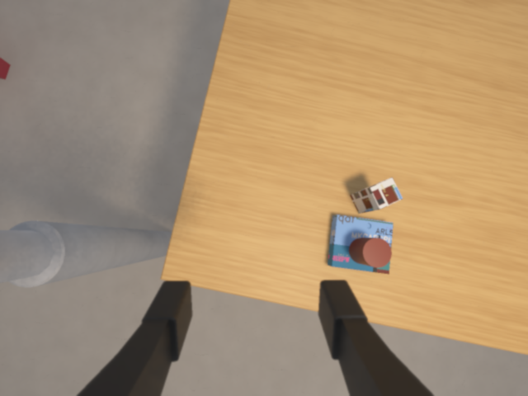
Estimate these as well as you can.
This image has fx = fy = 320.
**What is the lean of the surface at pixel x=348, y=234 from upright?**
approximately 90°

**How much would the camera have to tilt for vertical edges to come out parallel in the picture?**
approximately 82°

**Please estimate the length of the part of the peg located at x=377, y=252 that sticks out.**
approximately 5 centimeters

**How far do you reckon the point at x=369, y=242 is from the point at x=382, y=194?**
approximately 7 centimeters

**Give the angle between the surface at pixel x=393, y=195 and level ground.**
approximately 0°

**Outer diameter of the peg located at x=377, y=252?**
approximately 4 centimeters

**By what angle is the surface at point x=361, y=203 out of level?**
approximately 90°

